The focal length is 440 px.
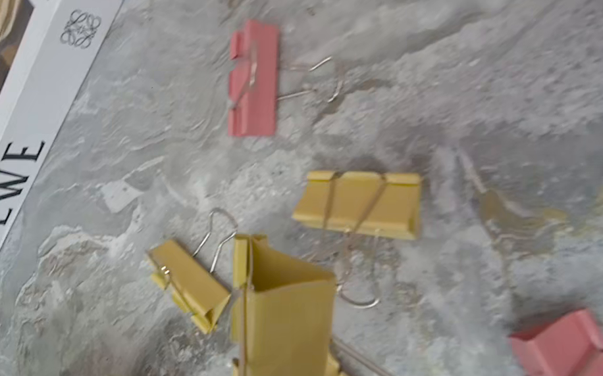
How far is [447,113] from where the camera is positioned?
195 mm

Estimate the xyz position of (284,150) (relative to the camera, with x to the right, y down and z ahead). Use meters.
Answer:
(-0.010, -0.017, 0.228)

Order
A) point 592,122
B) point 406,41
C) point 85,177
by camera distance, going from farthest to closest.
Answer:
point 85,177 > point 406,41 > point 592,122

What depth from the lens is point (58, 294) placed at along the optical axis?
1.023 ft

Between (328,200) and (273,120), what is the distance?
51 millimetres

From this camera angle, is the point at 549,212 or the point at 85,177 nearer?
the point at 549,212

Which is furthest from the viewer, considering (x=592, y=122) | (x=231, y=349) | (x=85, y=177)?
(x=85, y=177)

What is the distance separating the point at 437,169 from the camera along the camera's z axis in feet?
0.648

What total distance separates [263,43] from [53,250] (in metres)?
0.225

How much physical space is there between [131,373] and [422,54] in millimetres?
248

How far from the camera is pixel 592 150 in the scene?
17.5cm

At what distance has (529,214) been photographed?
0.600 feet

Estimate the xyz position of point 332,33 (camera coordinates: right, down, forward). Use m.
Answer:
(0.013, -0.068, 0.217)

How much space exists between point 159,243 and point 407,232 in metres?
0.155

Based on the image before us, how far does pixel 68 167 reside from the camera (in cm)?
30.4

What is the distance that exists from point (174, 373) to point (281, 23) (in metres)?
0.201

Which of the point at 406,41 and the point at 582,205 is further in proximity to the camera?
the point at 406,41

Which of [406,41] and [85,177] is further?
[85,177]

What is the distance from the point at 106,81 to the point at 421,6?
201 millimetres

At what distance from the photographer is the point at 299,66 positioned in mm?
224

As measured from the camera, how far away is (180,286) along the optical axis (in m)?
0.234

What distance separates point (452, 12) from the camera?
19.4cm

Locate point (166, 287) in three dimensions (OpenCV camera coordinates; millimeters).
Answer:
(-82, 56, 254)
